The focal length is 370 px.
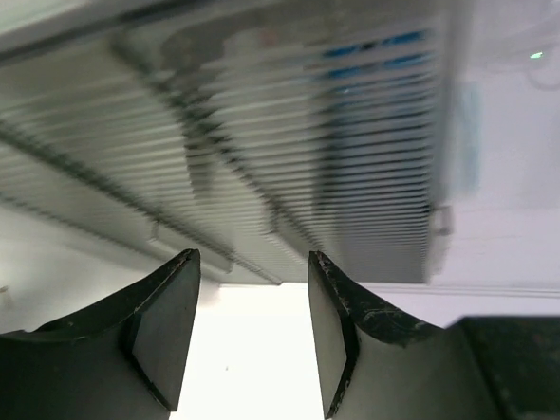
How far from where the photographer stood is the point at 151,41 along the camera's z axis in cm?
6.3

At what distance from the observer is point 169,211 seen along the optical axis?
5.56 inches

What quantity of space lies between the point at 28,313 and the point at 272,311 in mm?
292

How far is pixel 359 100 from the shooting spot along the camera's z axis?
0.07 meters

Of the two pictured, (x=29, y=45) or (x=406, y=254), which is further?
(x=406, y=254)

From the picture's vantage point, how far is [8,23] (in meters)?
0.06

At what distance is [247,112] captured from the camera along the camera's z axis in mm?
80

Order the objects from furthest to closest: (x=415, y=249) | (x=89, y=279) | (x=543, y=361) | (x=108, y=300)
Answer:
(x=89, y=279), (x=415, y=249), (x=108, y=300), (x=543, y=361)

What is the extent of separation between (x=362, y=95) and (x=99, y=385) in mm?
71

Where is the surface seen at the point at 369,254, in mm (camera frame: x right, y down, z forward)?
(42, 21, 177)

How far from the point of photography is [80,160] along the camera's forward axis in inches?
4.15

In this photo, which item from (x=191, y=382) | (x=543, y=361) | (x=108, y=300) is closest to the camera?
(x=543, y=361)

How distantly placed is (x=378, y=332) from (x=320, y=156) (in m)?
0.05

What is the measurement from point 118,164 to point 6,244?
0.08m

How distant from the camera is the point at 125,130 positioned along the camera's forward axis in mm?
89

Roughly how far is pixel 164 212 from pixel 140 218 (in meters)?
0.02

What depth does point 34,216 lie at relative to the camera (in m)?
0.16

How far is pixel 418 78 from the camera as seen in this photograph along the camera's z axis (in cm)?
6.8

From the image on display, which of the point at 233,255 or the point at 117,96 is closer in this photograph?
the point at 117,96

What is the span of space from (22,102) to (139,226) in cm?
8.7

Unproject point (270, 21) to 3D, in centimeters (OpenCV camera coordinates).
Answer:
(-0.1, -3.0, 5.9)

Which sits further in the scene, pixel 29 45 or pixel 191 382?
pixel 191 382

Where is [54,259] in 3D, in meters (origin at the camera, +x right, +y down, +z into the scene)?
(-0.103, 0.023, 0.165)
